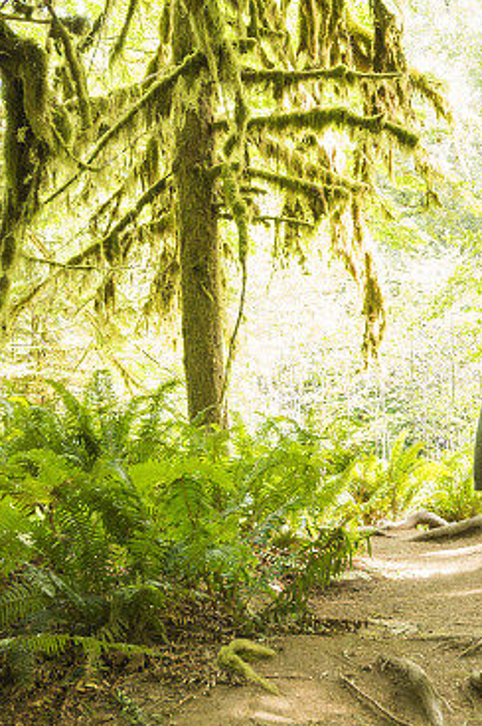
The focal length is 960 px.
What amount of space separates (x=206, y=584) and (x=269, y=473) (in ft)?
3.45

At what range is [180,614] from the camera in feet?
17.6

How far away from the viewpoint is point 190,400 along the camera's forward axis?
8.87 metres

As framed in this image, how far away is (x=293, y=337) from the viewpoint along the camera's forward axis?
28.7m

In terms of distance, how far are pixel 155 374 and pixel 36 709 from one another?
1235 centimetres

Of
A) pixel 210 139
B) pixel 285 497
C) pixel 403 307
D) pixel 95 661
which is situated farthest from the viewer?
pixel 403 307

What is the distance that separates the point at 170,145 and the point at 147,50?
401 cm

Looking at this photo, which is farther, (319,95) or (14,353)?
(14,353)

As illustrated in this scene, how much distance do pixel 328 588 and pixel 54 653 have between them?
11.0ft

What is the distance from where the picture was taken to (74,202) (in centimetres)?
880

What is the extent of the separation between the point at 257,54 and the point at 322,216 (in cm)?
189

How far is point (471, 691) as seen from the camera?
489cm

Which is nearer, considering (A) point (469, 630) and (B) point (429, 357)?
(A) point (469, 630)

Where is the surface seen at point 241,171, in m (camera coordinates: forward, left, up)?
(7.91, -0.02, 1.58)

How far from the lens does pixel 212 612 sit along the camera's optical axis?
18.4 ft

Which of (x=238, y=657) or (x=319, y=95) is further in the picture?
(x=319, y=95)

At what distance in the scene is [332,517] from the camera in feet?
29.9

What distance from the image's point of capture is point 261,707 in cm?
441

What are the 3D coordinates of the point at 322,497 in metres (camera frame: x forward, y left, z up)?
(6.68, -0.58, -0.93)

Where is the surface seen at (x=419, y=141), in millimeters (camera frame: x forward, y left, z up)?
(9067, -1716, 2122)

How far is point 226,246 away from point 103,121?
1.53m

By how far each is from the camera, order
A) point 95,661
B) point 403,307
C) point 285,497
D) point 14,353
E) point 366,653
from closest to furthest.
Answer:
point 95,661, point 366,653, point 285,497, point 14,353, point 403,307

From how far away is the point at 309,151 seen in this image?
9457mm
